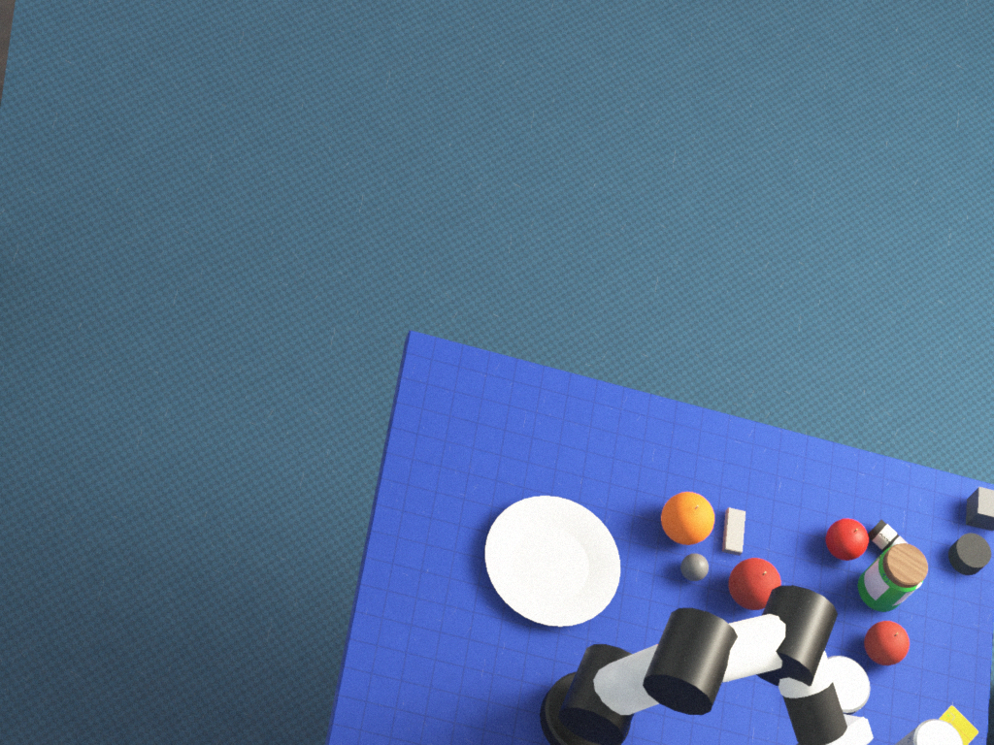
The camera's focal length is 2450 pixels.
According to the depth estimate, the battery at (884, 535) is 3.58 m from the camera.
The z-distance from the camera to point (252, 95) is 4.52 m.
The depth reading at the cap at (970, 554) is 3.60 m.
